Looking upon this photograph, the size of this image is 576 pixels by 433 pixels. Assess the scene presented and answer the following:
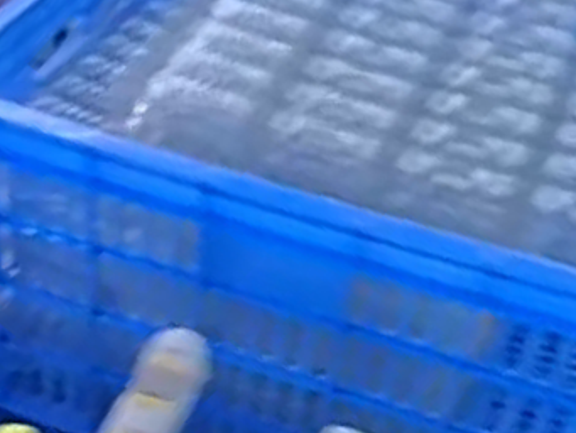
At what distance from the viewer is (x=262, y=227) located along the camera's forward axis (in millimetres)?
674

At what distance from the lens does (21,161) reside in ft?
2.347

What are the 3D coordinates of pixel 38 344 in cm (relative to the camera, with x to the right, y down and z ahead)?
(-18.1, 9.2, 82.6)

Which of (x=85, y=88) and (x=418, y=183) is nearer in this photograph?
(x=418, y=183)

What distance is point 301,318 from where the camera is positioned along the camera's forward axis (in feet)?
2.314

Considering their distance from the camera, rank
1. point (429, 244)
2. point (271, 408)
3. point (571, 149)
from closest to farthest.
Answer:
point (429, 244) → point (571, 149) → point (271, 408)

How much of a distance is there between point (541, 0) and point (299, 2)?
0.568 feet

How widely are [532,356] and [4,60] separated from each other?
40.4 cm

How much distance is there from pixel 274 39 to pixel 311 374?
0.222 m

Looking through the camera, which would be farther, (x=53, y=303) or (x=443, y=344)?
(x=53, y=303)

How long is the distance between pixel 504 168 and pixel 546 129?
5.0 cm

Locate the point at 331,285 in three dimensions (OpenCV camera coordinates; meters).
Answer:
(0.026, 0.041, 0.682)

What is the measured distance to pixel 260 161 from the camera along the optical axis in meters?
0.718

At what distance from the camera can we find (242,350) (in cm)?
74.2

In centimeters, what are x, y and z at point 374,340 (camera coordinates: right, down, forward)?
(5.3, 7.6, 70.1)

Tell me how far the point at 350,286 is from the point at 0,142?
0.233 m

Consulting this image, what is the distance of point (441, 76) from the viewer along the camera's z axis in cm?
75.7

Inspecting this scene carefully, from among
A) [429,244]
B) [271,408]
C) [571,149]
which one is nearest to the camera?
[429,244]

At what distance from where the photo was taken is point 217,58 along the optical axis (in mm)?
753

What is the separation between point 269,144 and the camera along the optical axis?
0.712 metres

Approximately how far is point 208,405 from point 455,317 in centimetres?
20.1

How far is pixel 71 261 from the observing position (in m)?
0.757

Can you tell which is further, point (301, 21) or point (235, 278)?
point (301, 21)
